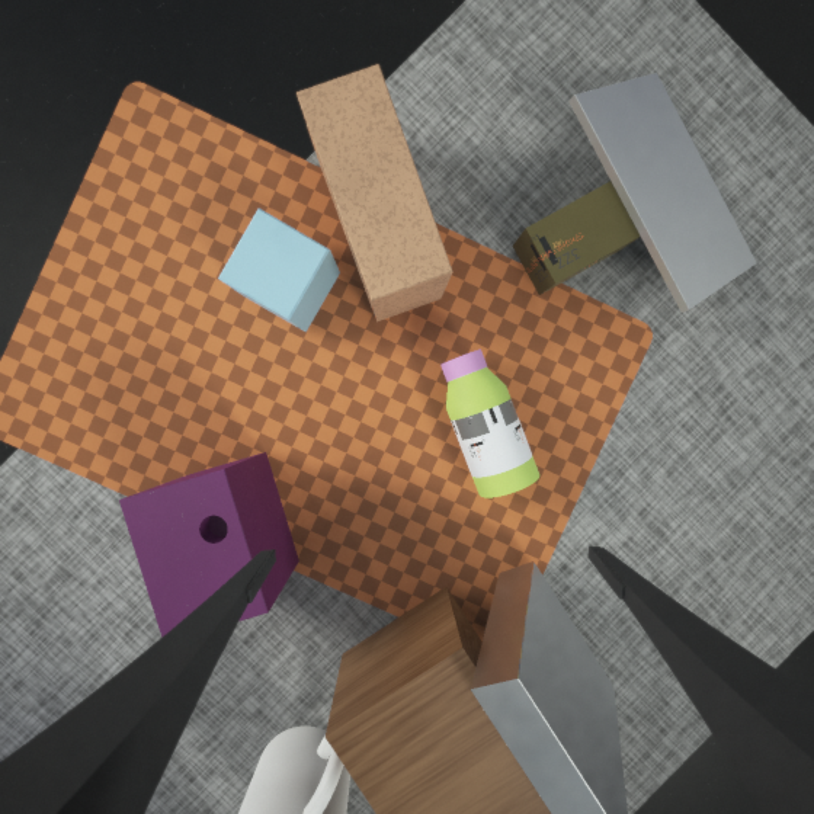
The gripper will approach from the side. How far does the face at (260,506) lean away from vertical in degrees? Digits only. 0
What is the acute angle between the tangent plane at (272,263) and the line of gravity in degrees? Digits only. 90
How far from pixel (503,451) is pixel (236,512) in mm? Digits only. 167
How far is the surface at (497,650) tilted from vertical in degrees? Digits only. 0
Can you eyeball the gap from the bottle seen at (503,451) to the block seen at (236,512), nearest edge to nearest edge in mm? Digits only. 137
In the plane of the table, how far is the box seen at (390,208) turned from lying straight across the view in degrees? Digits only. 70
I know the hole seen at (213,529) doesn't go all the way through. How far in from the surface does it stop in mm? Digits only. 12
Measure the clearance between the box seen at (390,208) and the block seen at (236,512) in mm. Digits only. 128
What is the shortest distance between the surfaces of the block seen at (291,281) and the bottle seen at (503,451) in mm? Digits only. 98
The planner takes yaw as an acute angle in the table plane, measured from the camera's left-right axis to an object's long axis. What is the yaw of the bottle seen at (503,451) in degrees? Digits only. 69
